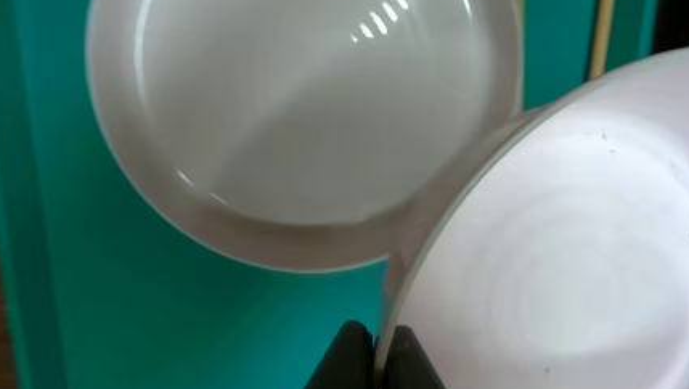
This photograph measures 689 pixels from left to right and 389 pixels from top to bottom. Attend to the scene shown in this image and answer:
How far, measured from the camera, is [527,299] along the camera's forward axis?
12.2 centimetres

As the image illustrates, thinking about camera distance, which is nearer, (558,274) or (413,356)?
(413,356)

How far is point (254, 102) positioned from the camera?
0.805 ft

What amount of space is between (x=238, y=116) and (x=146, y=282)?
0.329ft

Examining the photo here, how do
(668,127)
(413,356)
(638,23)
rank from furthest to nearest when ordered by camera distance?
(638,23)
(668,127)
(413,356)

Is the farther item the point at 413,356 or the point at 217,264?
the point at 217,264

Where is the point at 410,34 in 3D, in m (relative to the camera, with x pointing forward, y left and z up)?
(0.238, -0.031, 0.075)

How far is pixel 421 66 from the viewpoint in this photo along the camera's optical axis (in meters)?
0.243

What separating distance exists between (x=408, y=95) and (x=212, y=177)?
4.01 inches

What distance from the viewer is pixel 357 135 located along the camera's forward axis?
0.252 meters

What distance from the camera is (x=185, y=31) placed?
23.3 cm

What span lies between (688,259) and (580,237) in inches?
1.19

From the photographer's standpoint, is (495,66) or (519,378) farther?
(495,66)

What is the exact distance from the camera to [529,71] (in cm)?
24.8

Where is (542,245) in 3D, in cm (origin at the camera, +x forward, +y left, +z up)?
(12.0, -4.6, -1.2)

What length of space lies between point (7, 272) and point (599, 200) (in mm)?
264

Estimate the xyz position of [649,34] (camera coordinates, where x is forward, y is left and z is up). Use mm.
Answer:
(234, -145, 76)

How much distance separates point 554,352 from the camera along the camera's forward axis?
0.126 m

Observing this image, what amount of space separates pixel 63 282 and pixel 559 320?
245 mm

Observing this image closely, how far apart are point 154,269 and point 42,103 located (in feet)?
0.311

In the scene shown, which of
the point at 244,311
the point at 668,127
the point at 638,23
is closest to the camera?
the point at 668,127

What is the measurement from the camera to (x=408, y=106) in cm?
24.9

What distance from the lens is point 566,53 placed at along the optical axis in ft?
0.809
